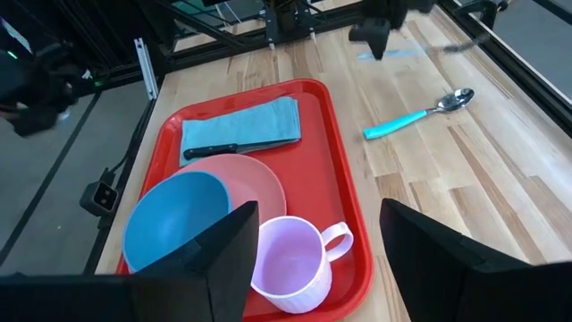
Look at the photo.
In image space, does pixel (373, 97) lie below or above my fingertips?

above

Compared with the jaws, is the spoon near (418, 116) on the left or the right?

right

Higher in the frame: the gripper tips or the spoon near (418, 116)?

the spoon near (418, 116)

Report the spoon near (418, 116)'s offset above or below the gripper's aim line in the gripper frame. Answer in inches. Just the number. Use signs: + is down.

1.7

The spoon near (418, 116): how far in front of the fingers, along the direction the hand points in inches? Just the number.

15.0

